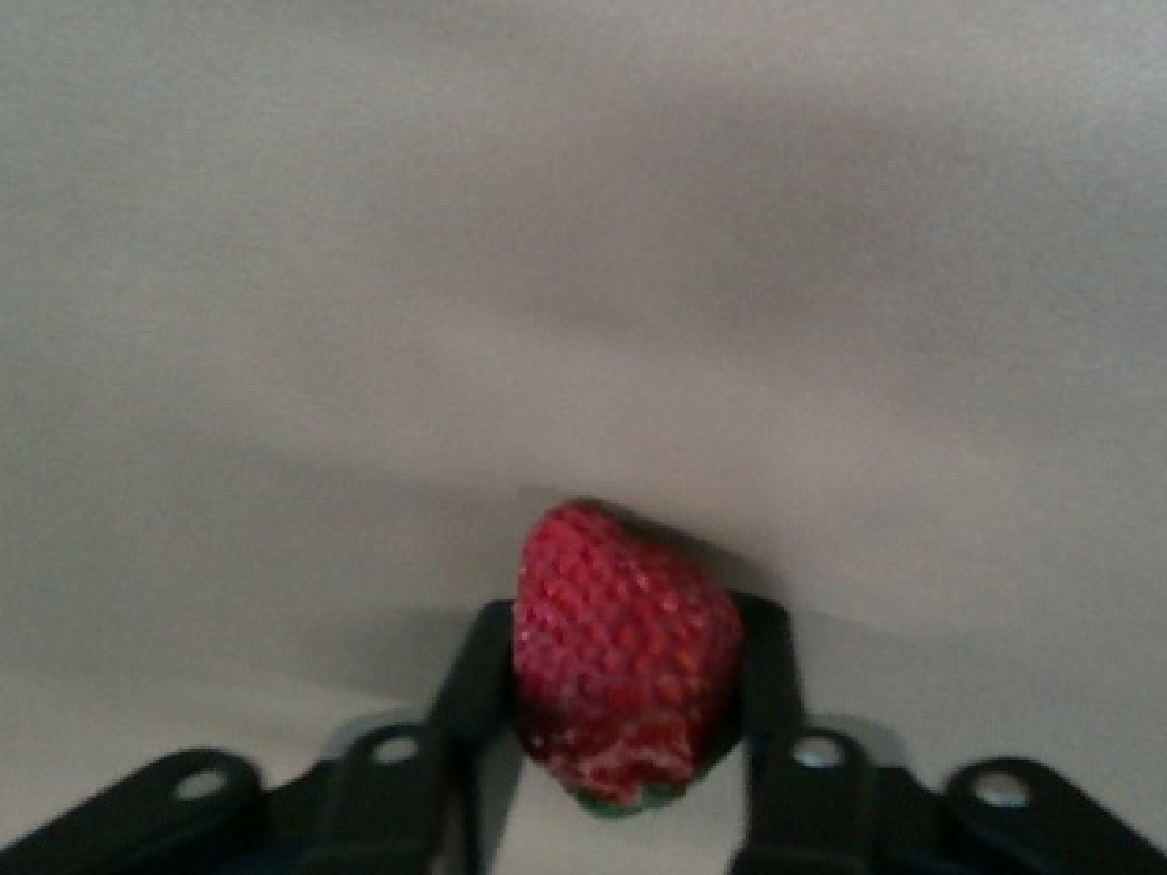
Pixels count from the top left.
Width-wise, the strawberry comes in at 0.029 m.
